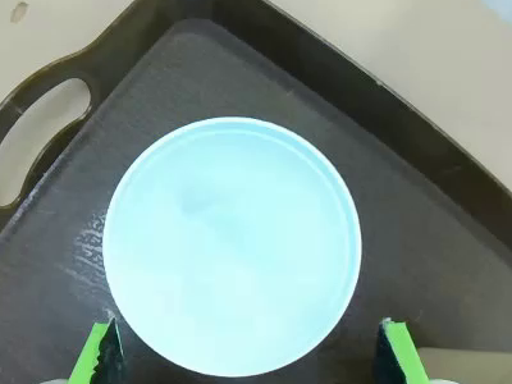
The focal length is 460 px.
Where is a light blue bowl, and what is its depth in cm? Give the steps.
Position in the image: (231, 245)
Edge pixels: (232, 118), (232, 375)
Span in the image = 375 - 118 = 257 px
Real span ≈ 11.2 cm
Distance = focal length * real span / span in the image = 460 * 11.2 / 257 = 20.0 cm
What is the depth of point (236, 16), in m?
0.262
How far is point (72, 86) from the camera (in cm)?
25.6
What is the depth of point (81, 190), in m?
0.245
